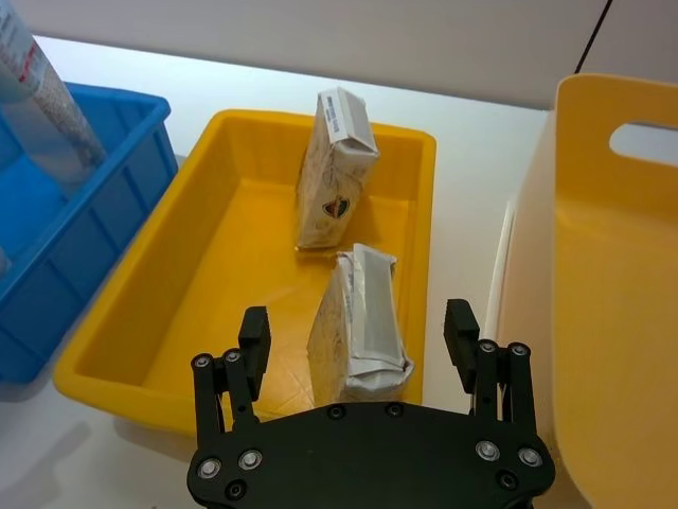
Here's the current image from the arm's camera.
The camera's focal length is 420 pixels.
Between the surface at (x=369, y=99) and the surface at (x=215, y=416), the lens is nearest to the surface at (x=215, y=416).
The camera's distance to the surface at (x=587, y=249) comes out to 349 millimeters.
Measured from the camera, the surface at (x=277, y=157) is 354 millimeters away.
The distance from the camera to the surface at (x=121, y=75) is 481 millimeters.
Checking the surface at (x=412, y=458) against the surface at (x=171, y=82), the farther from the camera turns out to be the surface at (x=171, y=82).
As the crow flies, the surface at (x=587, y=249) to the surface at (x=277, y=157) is 274 millimeters.
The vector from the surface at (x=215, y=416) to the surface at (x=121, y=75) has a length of 483 millimeters.
